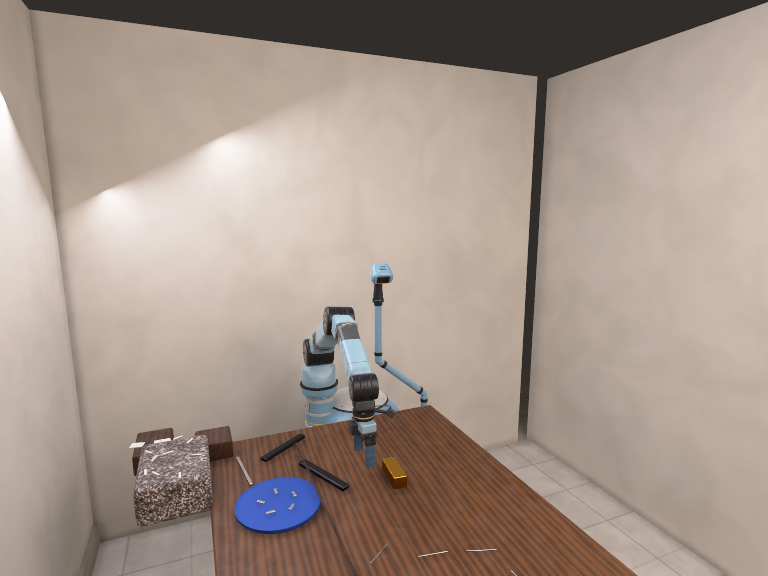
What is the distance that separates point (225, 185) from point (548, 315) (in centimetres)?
218.5

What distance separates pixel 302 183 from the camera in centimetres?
246.5

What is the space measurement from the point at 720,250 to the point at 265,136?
2220mm

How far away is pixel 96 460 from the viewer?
2.296 m

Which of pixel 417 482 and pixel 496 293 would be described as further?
pixel 496 293

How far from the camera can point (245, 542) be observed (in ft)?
4.254

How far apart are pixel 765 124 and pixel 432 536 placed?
2.058 meters

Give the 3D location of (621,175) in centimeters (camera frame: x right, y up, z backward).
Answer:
(129.8, 61.5, -252.6)

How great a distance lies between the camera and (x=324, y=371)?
221.9 centimetres

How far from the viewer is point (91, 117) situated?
2.059m

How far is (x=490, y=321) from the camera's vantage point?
309.6 cm

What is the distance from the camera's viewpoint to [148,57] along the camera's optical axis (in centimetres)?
210.5

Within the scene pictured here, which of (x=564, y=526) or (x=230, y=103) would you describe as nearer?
(x=564, y=526)

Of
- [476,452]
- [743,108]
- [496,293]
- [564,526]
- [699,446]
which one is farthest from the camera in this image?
[496,293]

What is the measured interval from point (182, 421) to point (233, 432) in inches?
10.79

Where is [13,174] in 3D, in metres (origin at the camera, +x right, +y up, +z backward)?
(-1.288, 0.394, -1.606)

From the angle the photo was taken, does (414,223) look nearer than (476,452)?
No

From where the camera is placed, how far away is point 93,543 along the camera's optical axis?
222.9cm

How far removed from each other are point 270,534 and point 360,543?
26.3 centimetres

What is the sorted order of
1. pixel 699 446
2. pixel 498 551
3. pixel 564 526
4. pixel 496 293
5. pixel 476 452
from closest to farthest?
pixel 498 551, pixel 564 526, pixel 476 452, pixel 699 446, pixel 496 293

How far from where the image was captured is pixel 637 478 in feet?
8.416

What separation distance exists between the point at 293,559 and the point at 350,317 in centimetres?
79.9

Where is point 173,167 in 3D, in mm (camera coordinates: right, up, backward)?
(-1010, 578, -2216)
